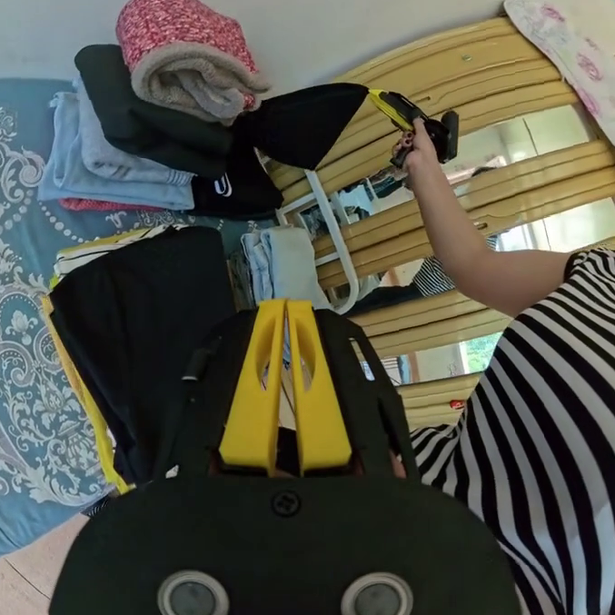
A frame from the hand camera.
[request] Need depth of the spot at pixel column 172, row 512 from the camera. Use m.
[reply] 0.040 m or so.
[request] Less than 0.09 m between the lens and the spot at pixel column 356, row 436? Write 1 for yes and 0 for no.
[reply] 1
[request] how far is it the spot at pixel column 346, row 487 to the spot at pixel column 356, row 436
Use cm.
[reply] Around 1.9 cm.
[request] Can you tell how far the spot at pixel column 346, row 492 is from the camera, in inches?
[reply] Estimated at 1.9 in.
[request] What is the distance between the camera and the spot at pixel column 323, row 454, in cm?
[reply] Roughly 6.4 cm.
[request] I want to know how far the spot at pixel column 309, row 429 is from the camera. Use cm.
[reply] Its depth is about 7.0 cm.
